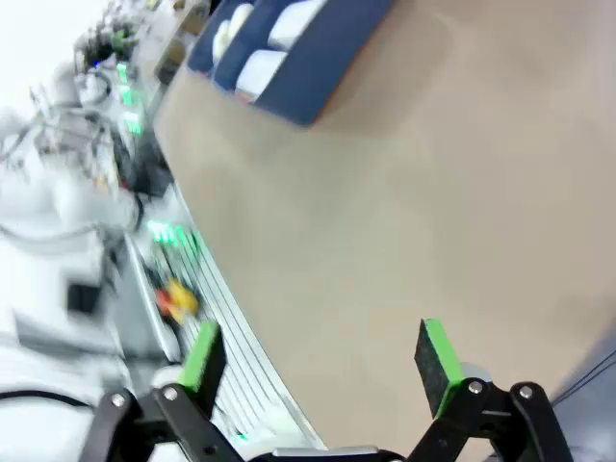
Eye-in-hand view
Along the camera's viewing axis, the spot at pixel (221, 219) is 596 mm out.
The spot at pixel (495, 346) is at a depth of 247 mm.
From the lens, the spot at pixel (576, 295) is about 207 mm away.
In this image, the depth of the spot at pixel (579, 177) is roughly 219 mm.
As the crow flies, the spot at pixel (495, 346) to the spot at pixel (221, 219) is 479 mm.
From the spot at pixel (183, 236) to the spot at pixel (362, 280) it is 844 mm.
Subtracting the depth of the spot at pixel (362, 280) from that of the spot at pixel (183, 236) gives 707 mm.
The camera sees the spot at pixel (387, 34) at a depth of 405 mm.
